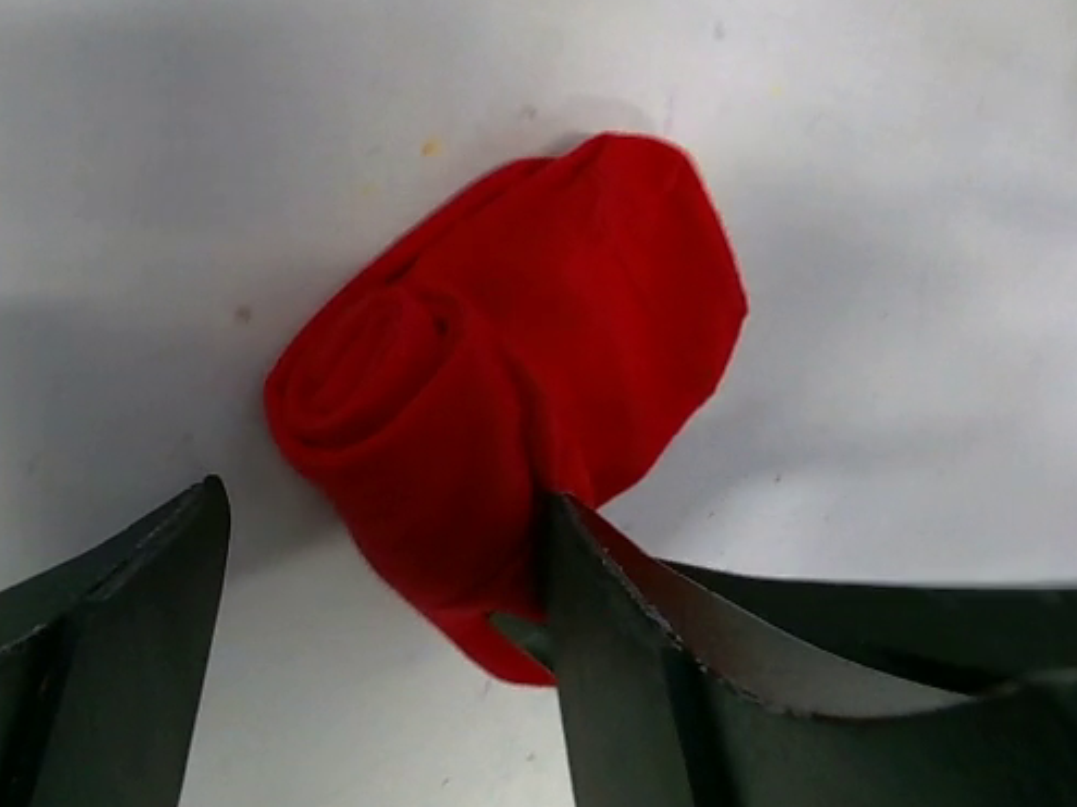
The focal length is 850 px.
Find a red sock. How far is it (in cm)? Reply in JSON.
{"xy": [529, 346], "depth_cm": 15.4}
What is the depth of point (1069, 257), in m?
0.294
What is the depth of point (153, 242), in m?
0.130
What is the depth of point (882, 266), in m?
0.236
